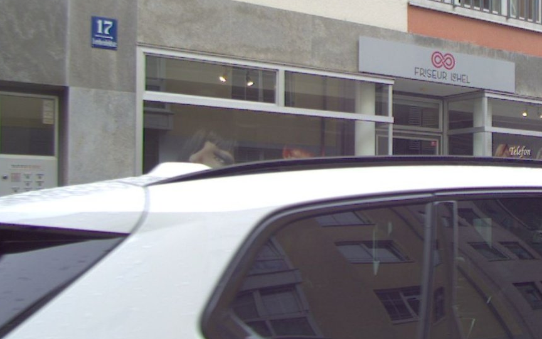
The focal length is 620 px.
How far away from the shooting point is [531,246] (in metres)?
1.59

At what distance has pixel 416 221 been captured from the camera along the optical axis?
4.68 feet

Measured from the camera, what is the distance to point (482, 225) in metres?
1.53

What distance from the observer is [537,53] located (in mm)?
7373

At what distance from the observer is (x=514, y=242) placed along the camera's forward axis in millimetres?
1538

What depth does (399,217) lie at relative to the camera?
1.44 m

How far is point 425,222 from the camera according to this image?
1430 mm
